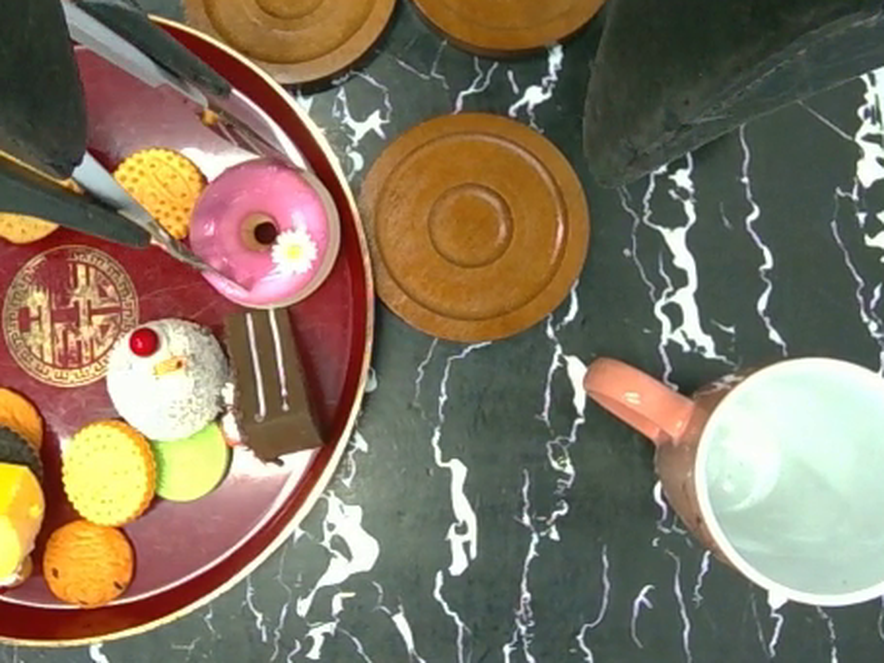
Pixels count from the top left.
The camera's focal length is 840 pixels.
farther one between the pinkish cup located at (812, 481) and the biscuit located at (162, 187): biscuit
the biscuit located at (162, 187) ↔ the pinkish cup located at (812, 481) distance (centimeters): 31.2
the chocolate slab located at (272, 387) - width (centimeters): 3.1
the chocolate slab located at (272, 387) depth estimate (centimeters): 36.6
